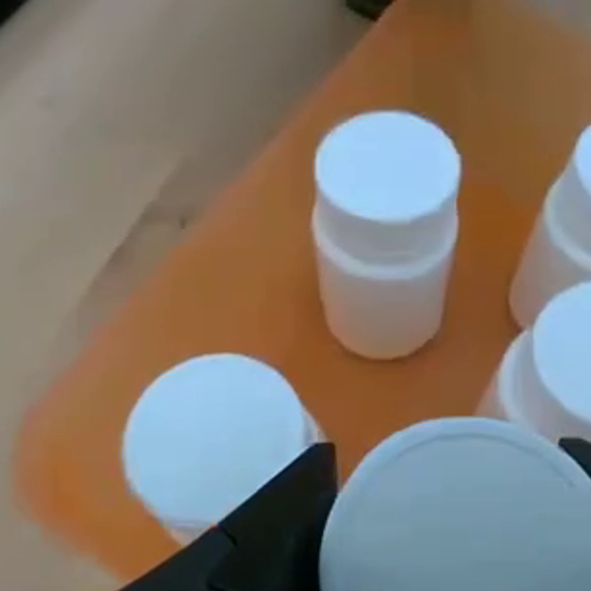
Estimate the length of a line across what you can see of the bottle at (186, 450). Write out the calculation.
Physical span ≈ 3.7 cm
Opposite edges: (132, 494), (280, 375)
Apparent span = √((280 − 132)² + (494 − 375)²) = 190 px
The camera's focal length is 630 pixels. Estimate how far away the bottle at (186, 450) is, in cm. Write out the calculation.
Distance from the camera = focal length × physical span / apparent span = 630 × 3.7 / 190 = 12.3 cm
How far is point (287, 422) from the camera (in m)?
0.125
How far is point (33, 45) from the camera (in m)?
0.273
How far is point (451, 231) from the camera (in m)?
0.164
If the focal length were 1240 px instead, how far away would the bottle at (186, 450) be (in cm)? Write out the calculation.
Distance from the camera = focal length × physical span / apparent span = 1240 × 3.7 / 190 = 24.1 cm
